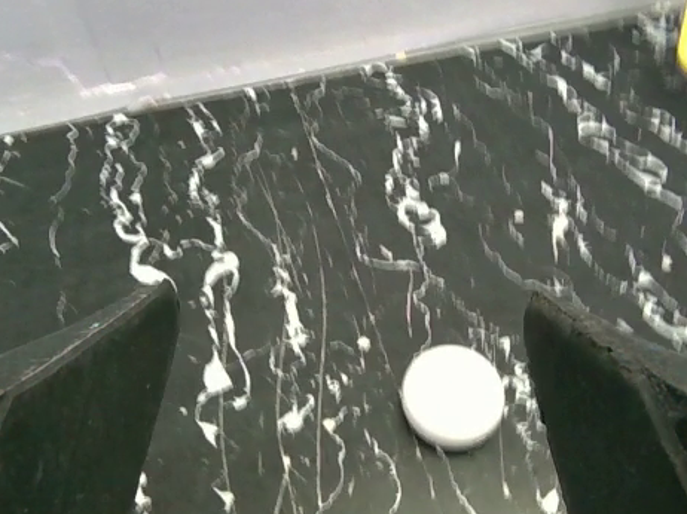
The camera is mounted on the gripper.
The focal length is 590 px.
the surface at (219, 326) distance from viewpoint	0.331 meters.
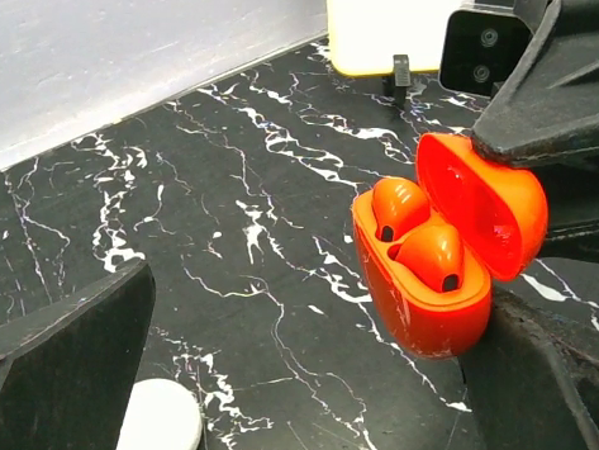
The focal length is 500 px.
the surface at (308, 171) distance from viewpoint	0.386 meters.
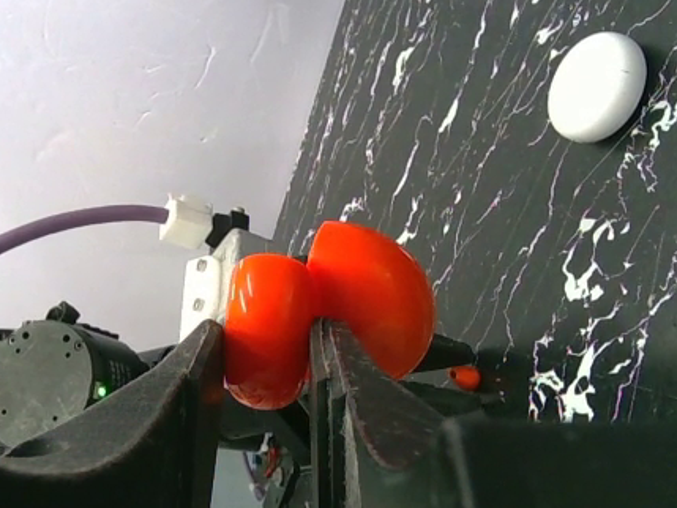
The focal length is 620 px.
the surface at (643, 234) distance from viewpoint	0.264 meters.
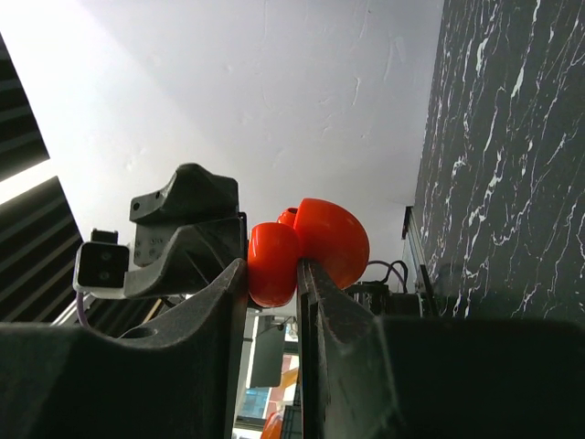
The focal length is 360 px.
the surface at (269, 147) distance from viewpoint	0.837 meters.
